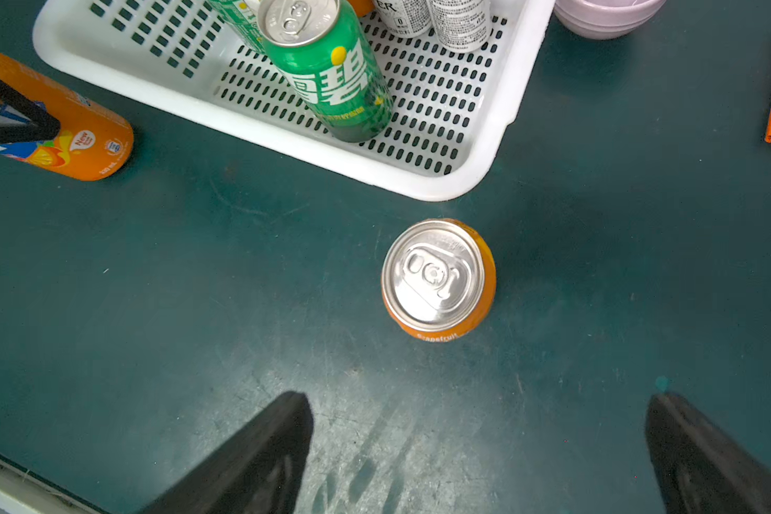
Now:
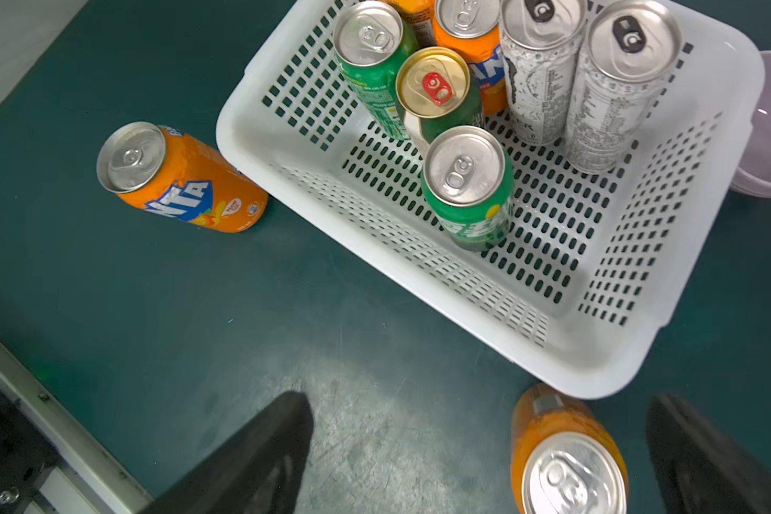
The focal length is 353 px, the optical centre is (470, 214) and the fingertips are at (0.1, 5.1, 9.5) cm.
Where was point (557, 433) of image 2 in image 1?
[414, 227]
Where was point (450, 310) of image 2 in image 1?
[327, 160]
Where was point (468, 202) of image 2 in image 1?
[305, 41]
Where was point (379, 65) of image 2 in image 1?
out of view
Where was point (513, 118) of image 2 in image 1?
[376, 5]
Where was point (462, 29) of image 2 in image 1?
out of view
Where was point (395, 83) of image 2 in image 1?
out of view
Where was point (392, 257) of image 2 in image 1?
[263, 127]
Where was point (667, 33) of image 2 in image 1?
out of view
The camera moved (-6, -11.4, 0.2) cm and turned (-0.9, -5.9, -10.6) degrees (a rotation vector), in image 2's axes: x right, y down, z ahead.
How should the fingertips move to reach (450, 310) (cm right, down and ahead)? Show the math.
Match in image 1: (327, 160)
Lens distortion: small
With the camera's turn undone = (327, 160) rotated by (0.9, 5.9, 10.6) degrees = (380, 135)
Shift in y = 135 - 310 = -175 px
Pixels from centre = 135 - 214 = -79 px
Depth = (focal length * move down - pixels from centre * move ahead) / shift = (353 * (-11.4) - (-79) * 0.2) / (-175) = (-4024.2 - (-15.8)) / (-175) = -4008.4 / (-175) = 22.9 cm
Right of the camera ≈ -1.2 cm
Down from the camera ≈ 5.8 cm
From the fingertips = (right, down, depth) - fingertips = (-1.2, 5.8, 22.9) - (0.1, 5.1, 9.5) = (-1.3, 0.7, 13.4) cm
Would the fingertips close on that exact spot? no
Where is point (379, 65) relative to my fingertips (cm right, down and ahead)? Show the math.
Match in image 1: out of view, so can't triangulate
Depth by eye ≈ 26.2 cm
Right of the camera ≈ -6.7 cm
Down from the camera ≈ -10.4 cm
From the fingertips = (right, down, depth) - fingertips = (-6.7, -10.4, 26.2) - (0.1, 5.1, 9.5) = (-6.8, -15.5, 16.7) cm
Would the fingertips close on that exact spot? no
